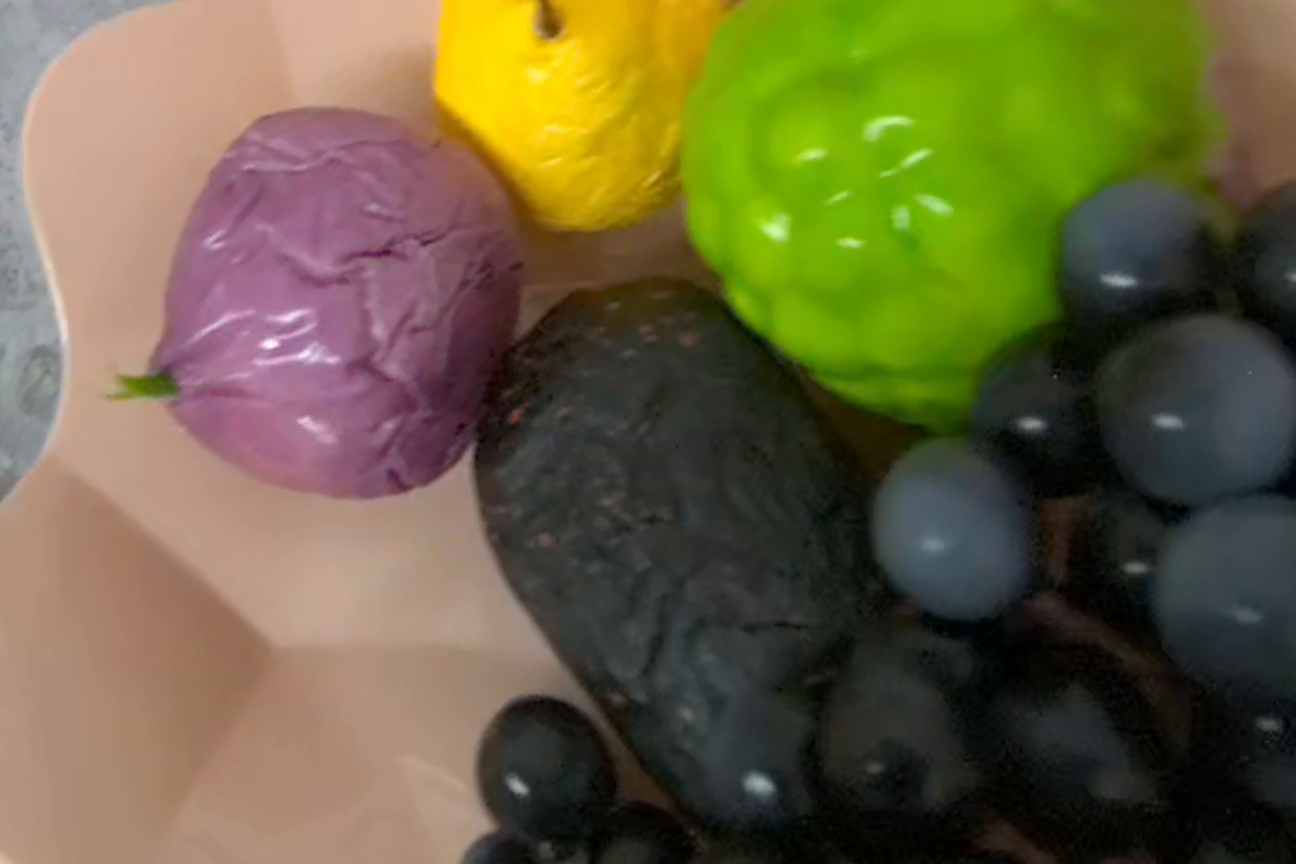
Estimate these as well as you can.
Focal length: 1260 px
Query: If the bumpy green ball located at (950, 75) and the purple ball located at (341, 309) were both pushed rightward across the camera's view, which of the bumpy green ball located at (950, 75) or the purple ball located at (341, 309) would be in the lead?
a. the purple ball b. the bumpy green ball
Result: b.
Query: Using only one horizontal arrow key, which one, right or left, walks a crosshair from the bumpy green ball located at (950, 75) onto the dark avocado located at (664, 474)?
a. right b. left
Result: b.
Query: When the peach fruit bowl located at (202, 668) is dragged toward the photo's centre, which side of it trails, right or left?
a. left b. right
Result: a.
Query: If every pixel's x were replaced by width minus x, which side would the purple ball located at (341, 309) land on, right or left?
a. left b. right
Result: b.
